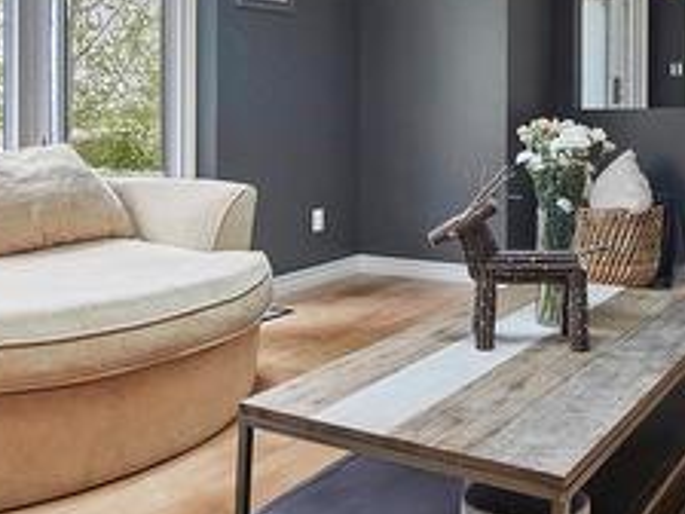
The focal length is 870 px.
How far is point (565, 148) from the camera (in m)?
2.033
